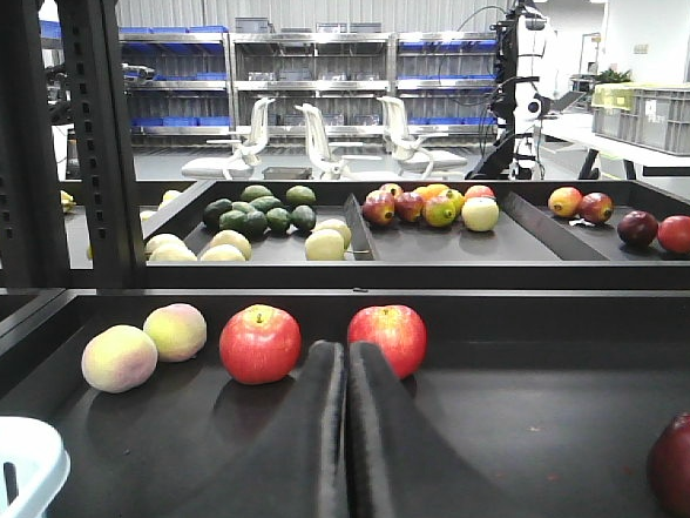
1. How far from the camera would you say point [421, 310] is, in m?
0.808 meters from the camera.
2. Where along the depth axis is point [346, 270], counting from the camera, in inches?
Its depth is about 35.7 inches.
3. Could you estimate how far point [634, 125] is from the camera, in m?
2.246 meters or so.
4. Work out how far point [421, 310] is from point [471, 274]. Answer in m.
Close to 0.142 meters.
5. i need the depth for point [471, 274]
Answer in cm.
90.7 centimeters from the camera.
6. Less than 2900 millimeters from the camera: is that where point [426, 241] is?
Yep
